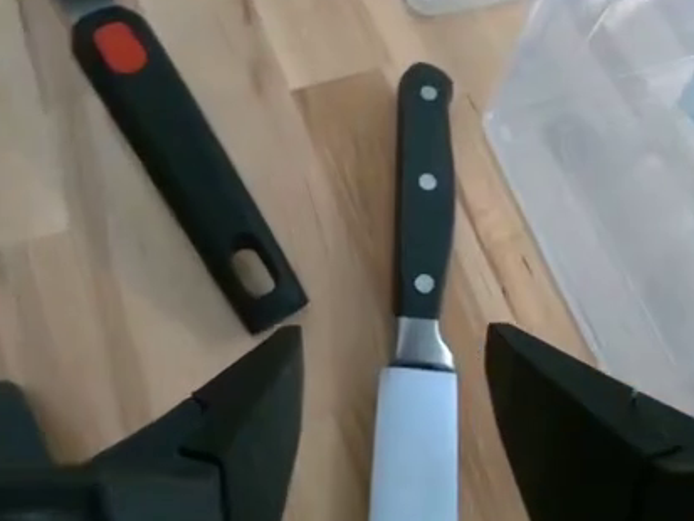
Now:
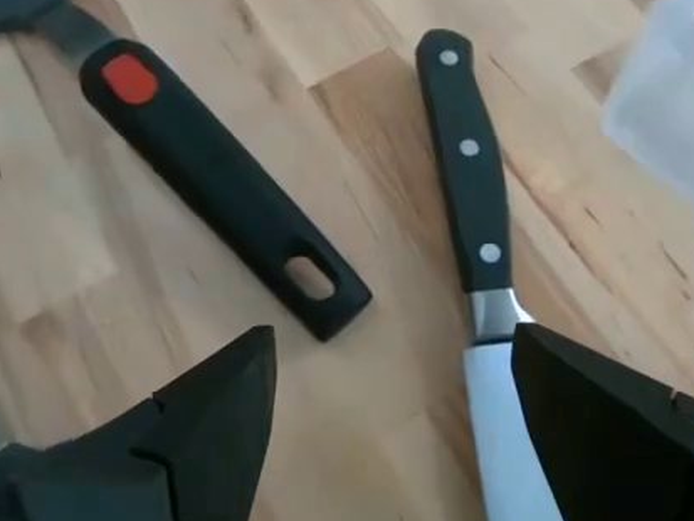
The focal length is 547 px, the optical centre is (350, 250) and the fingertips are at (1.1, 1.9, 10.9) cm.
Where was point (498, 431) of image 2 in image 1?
[395, 446]
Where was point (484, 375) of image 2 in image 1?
[394, 393]
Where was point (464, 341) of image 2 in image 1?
[383, 360]
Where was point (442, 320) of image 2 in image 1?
[367, 335]
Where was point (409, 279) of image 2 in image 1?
[345, 292]
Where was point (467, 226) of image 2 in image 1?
[410, 254]
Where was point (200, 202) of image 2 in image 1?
[164, 179]
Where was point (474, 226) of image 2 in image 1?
[416, 255]
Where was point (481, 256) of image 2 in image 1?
[415, 285]
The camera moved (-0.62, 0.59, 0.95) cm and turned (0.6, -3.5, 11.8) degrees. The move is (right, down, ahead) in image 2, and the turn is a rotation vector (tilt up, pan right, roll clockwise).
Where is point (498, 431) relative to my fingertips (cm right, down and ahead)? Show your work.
Match in image 1: (395, 446)
Lens distortion: small
With the camera's turn undone = (395, 446) rotated by (-0.6, 3.5, -11.8) degrees = (469, 437)
Disparity in x = 469 - 498 = -29 px
Pixels from centre = 469 - 350 = 119 px
Depth = (focal length * move right - pixels from centre * move ahead) / disparity = (547 * (-0.62) - 119 * 0.95) / (-29) = (-339.14 - 113.05) / (-29) = -452.19 / (-29) = 15.6 cm
Right of the camera = (x - centre x) * depth / focal length = (498 - 350) * 15.6 / 547 = 4.2 cm
Down from the camera = (y - centre y) * depth / focal length = (431 - 250) * 15.6 / 547 = 5.2 cm
Offset = (right, down, depth) - fingertips = (4.2, 5.2, 15.6) - (1.1, 1.9, 10.9) = (3.1, 3.3, 4.7) cm
Would the fingertips close on that exact spot? no
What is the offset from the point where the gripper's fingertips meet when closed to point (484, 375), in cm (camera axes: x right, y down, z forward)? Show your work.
Match in image 1: (394, 393)
Lens distortion: small
With the camera's turn undone = (394, 393) rotated by (-0.6, 3.5, -11.8) degrees = (457, 385)
Disparity in x = 457 - 484 = -27 px
Pixels from centre = 457 - 350 = 107 px
Depth = (focal length * move right - pixels from centre * move ahead) / disparity = (547 * (-0.62) - 107 * 0.95) / (-27) = (-339.14 - 101.65) / (-27) = -440.79 / (-27) = 16.3 cm
Right of the camera = (x - centre x) * depth / focal length = (484 - 350) * 16.3 / 547 = 4.0 cm
Down from the camera = (y - centre y) * depth / focal length = (375 - 250) * 16.3 / 547 = 3.7 cm
Offset = (right, down, depth) - fingertips = (4.0, 3.7, 16.3) - (1.1, 1.9, 10.9) = (2.9, 1.8, 5.4) cm
Would the fingertips close on that exact spot? no
